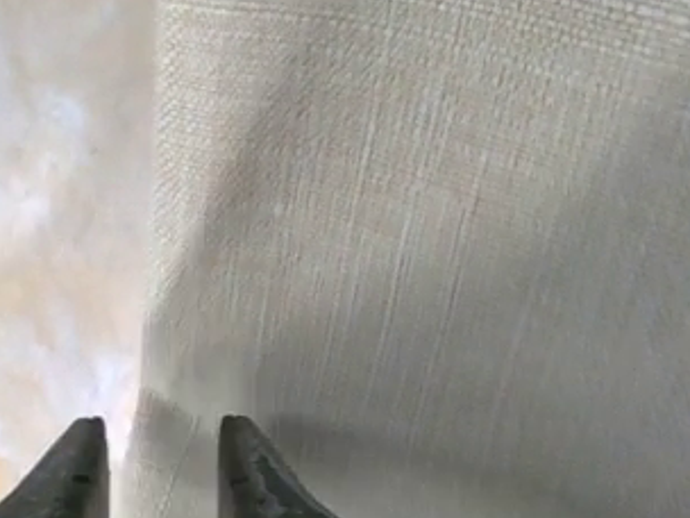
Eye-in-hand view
nearer item, the surface at (32, 432) vs the surface at (171, 398) - the surface at (171, 398)
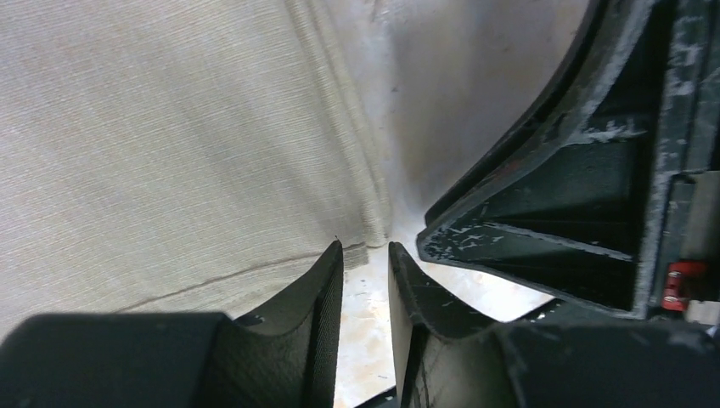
nearer item, the surface at (646, 287) vs the surface at (223, 269) - the surface at (646, 287)
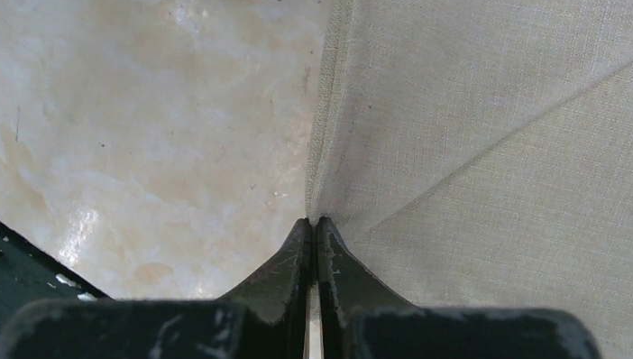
nearer item, the surface at (403, 126) vs the surface at (139, 258) - the surface at (403, 126)
